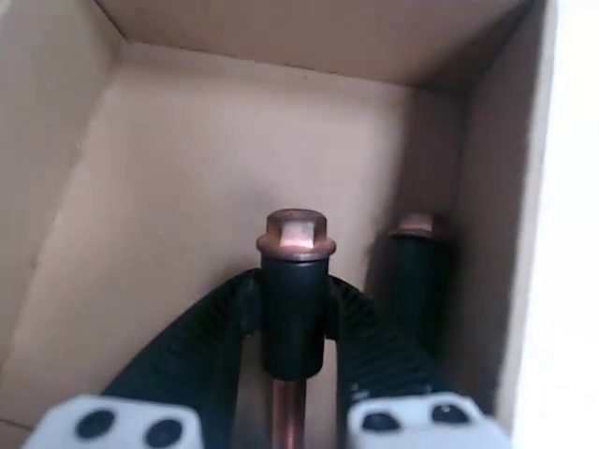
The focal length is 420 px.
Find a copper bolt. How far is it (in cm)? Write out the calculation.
Location: (296, 238)
Opposite edges: (296, 209), (296, 260)
Size in pixels = 260 - 209 = 51 px
Actual size ≈ 1.5 cm
Distance = focal length × actual size / size in pixels = 420 × 1.5 / 51 = 12.4 cm
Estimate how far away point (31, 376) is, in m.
0.156
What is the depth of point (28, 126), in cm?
14.9
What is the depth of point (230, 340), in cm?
10.3
